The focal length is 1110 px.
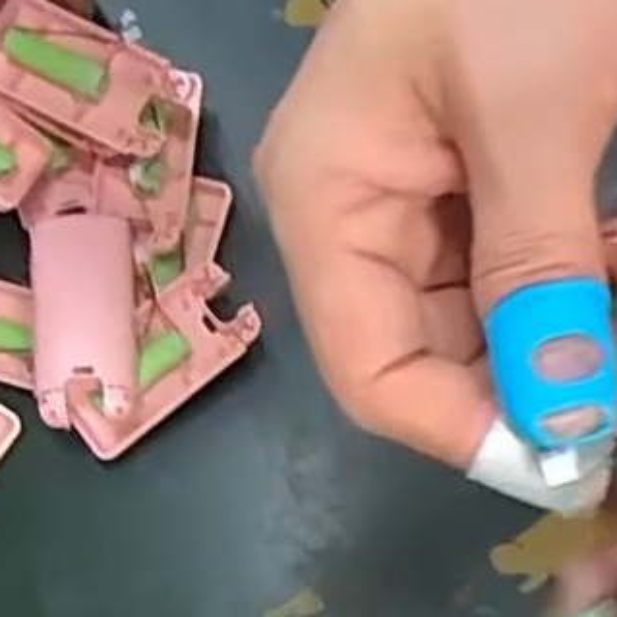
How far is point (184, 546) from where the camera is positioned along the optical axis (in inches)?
19.32

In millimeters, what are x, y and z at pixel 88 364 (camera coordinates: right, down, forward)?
(-94, 24, 472)

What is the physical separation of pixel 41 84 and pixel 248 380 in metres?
0.161

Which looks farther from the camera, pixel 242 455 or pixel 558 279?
pixel 242 455

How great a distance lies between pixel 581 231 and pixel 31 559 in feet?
1.221

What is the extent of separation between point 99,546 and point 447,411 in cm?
33.2

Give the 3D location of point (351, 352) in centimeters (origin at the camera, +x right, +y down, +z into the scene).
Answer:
(0.7, 0.8, 19.2)

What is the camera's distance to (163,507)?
49.5cm

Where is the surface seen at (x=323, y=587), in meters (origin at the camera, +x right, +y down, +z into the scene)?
(0.007, 0.124, 0.488)

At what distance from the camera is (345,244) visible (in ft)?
0.618

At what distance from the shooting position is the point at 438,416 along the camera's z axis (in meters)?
0.189

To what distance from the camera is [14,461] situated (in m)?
0.499

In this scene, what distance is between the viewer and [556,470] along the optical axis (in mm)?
179

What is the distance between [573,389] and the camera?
179mm

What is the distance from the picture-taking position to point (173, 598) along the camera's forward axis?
19.02 inches

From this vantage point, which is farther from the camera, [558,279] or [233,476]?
[233,476]

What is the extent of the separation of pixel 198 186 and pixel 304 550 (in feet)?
0.589

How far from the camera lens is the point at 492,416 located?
188mm

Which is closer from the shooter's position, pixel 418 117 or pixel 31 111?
pixel 418 117

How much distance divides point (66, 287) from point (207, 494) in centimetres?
11.1

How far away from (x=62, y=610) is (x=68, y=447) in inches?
2.84
